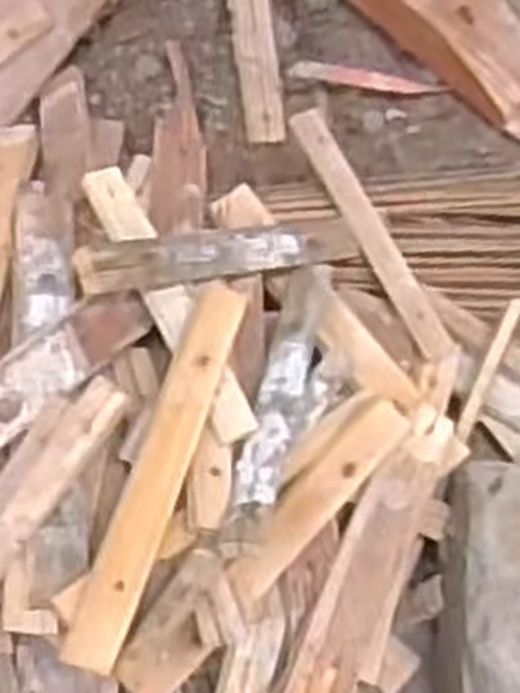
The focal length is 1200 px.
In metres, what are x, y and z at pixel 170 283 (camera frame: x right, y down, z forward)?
(-0.044, -0.030, 0.596)

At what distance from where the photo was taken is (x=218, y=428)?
58.3 cm

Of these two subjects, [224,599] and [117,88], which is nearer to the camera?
[224,599]

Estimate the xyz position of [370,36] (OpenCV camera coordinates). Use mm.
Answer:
(71, -198, 822)

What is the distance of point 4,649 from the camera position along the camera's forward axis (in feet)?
1.962

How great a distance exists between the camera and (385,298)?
69.8 centimetres

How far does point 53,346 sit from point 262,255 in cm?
13.5

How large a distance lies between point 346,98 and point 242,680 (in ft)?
1.270

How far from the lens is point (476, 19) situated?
0.785 meters

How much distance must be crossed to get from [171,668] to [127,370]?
0.512 feet

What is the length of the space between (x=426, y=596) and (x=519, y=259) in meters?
0.204

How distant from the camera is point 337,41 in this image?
2.694 ft

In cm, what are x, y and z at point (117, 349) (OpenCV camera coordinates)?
(-7.1, 0.2, 59.7)

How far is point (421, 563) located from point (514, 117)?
30.0 centimetres

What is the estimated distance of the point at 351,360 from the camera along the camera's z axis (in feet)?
2.154

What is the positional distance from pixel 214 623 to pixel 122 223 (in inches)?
8.10

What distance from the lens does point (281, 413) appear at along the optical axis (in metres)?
0.599

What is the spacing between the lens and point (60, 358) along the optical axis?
0.565m

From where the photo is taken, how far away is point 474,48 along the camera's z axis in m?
0.777
